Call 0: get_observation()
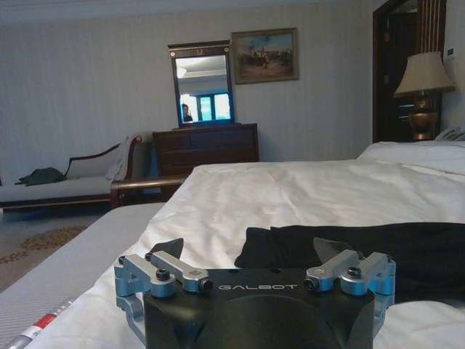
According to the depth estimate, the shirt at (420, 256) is 43 cm from the camera.
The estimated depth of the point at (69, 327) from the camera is 33 cm.
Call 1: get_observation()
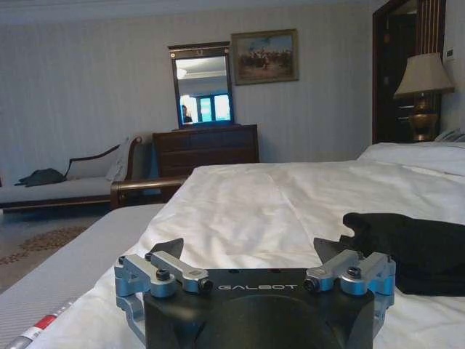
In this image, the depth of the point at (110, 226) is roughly 136 cm.
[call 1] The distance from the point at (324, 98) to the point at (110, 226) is 315 cm.
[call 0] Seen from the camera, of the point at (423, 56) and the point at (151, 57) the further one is the point at (151, 57).
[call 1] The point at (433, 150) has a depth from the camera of 126 cm.
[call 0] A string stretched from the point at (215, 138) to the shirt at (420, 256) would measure 286 cm.
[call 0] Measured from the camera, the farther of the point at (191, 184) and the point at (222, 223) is the point at (191, 184).
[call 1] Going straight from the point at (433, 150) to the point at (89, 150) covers 362 cm.
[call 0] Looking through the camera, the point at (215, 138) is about 320 cm away.
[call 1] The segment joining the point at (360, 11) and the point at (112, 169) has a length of 353 cm.
